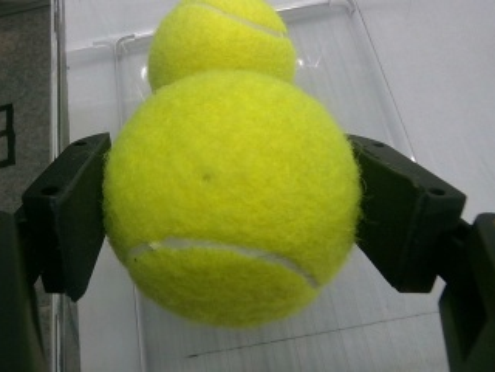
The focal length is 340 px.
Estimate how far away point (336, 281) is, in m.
0.15
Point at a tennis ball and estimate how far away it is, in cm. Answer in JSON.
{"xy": [231, 186], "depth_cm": 5.8}
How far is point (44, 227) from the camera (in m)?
0.07
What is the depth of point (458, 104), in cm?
17.7
